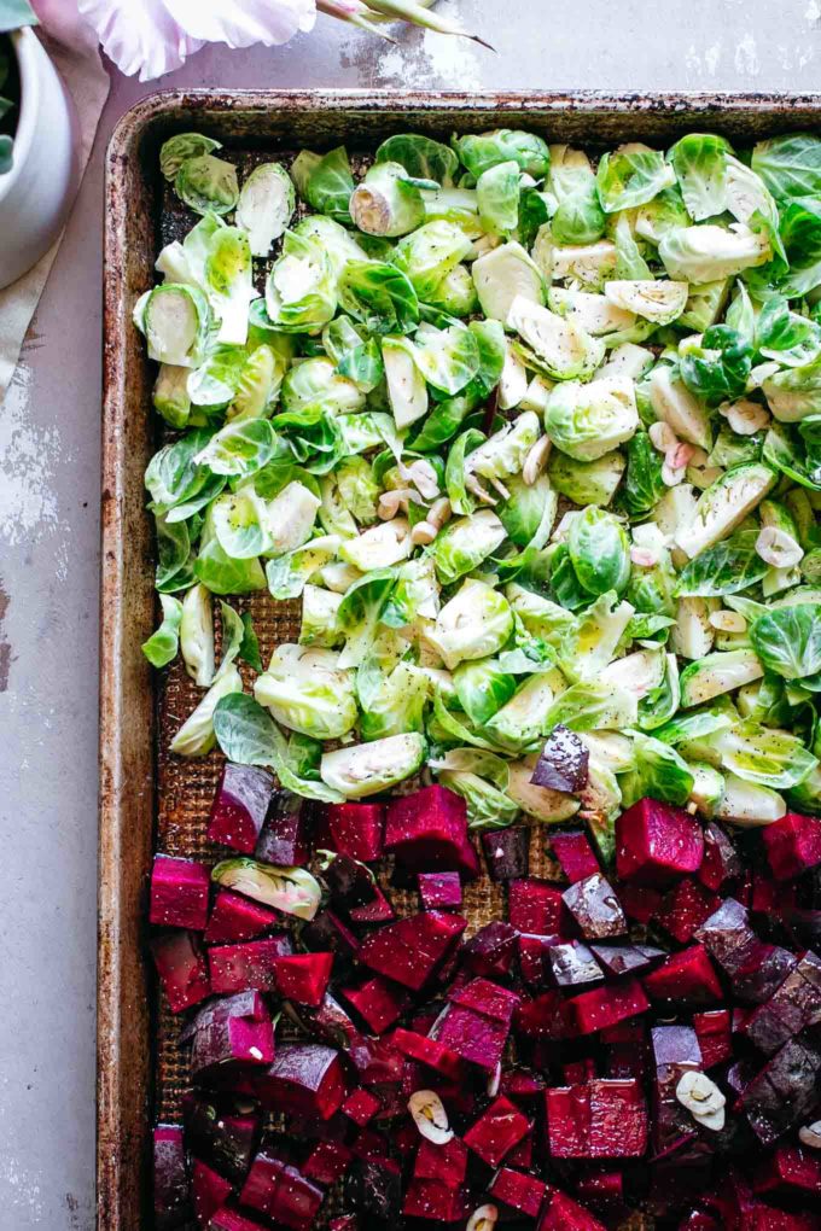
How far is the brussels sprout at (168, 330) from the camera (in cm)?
85.8
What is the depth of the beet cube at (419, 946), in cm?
84.1
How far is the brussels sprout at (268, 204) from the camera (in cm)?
87.3
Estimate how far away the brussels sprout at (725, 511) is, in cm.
85.9
